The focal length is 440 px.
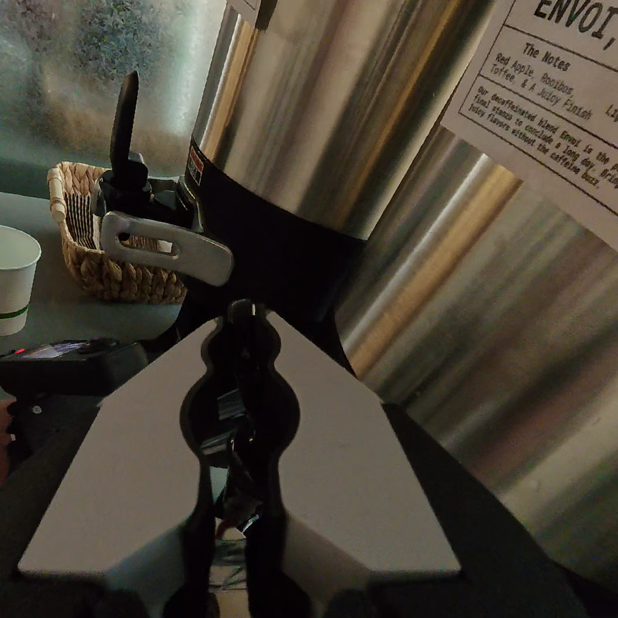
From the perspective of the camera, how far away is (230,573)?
0.19 meters

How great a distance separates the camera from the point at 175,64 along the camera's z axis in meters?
0.83

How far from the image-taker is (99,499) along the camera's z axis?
0.07 m

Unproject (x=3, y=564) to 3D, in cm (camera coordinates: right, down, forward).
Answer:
(-4.4, 3.6, 5.3)

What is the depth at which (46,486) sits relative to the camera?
0.07 m

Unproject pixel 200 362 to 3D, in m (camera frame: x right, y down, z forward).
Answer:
(-0.027, 0.013, 0.104)

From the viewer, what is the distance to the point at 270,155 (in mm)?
327

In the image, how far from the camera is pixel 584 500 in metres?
0.16

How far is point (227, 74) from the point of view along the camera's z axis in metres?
0.34

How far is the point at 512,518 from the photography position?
7.3 cm

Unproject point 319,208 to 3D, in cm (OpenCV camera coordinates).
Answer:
(0.3, -6.9, 33.6)

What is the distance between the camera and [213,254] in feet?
1.19
